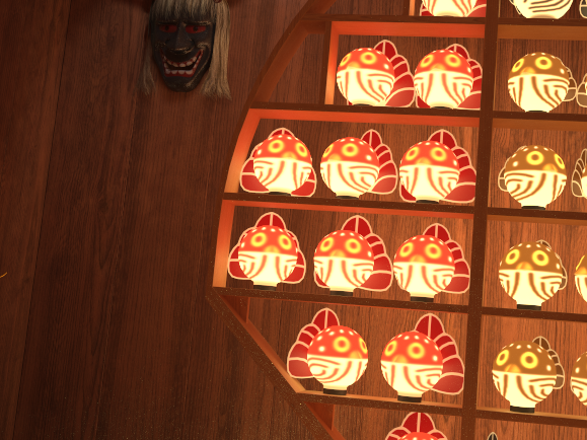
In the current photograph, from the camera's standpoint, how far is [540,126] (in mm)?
2022

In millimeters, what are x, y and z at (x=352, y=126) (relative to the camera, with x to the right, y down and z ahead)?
(179, -285, 2708)

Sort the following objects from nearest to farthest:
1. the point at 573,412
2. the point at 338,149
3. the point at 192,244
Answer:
1. the point at 338,149
2. the point at 573,412
3. the point at 192,244

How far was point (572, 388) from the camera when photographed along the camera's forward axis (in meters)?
2.00

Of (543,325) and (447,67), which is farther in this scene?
(543,325)

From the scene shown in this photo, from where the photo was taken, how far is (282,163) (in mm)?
2076

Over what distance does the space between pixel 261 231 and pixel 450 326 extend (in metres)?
0.77

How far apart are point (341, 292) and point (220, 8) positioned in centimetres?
118

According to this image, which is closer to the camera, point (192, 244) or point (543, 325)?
point (543, 325)

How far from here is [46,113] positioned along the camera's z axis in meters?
2.87

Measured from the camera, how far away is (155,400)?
8.97 ft

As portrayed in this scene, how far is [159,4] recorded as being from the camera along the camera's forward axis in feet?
9.25

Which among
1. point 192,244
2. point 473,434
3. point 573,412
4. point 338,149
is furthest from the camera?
point 192,244

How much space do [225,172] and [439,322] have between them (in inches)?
24.0

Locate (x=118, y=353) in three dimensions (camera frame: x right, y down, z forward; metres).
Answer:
(-0.53, 0.40, 2.78)

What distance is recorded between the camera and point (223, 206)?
2121 millimetres

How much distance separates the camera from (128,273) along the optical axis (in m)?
2.81

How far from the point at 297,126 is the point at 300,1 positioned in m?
0.40

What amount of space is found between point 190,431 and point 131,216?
679 mm

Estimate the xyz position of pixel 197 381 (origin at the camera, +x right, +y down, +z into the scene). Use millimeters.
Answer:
(-284, 480, 2714)

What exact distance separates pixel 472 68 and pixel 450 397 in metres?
0.96

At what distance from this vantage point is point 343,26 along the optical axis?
7.01 ft

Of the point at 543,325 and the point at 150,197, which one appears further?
the point at 150,197
